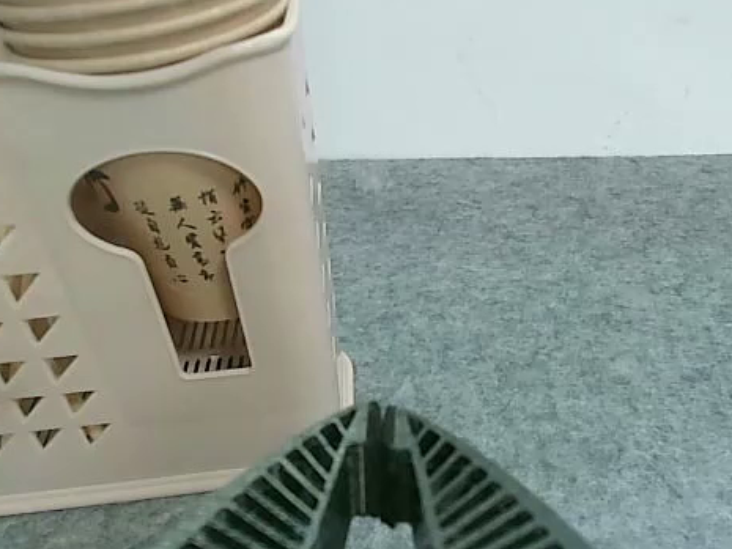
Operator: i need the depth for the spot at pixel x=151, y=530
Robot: Estimated at 24.9 cm.
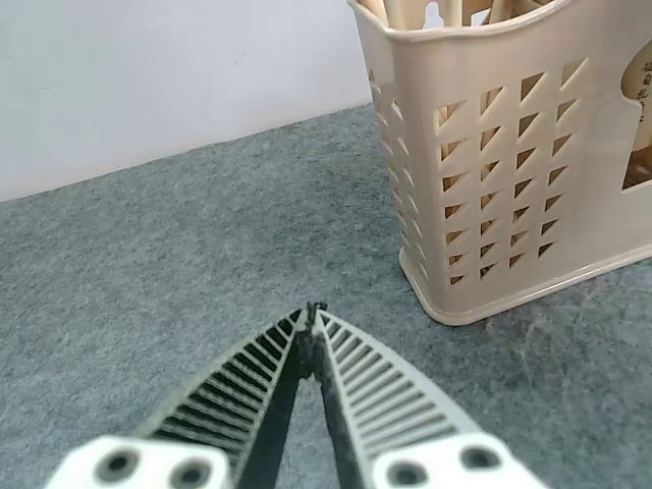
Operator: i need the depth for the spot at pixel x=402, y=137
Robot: Estimated at 18.8 cm.
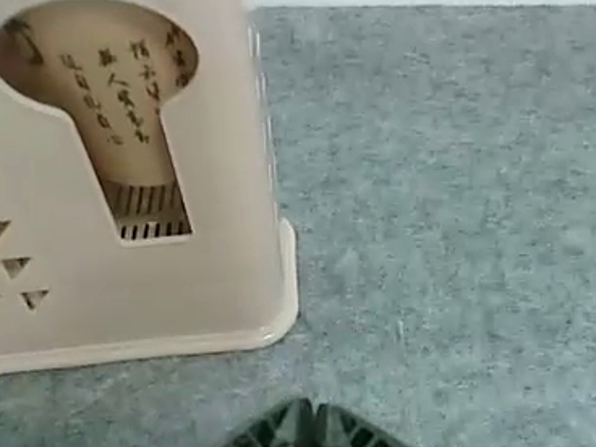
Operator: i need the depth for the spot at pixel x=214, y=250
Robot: Estimated at 23.2 cm.
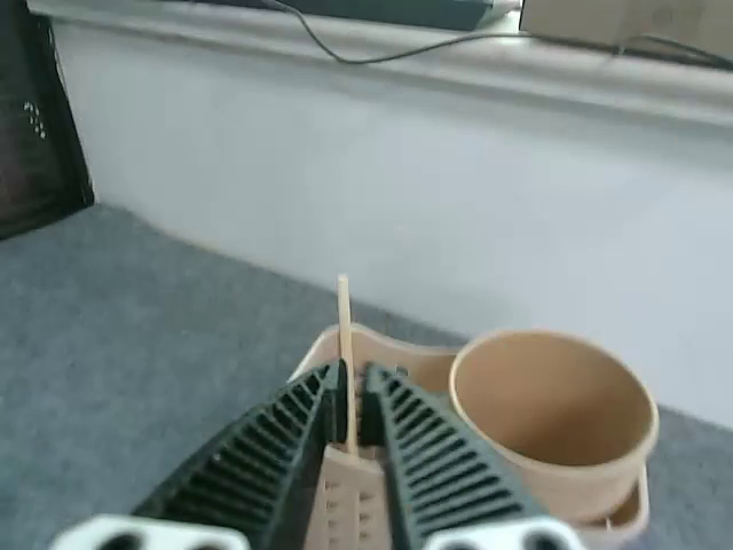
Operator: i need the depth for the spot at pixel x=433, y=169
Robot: Estimated at 43.5 cm.
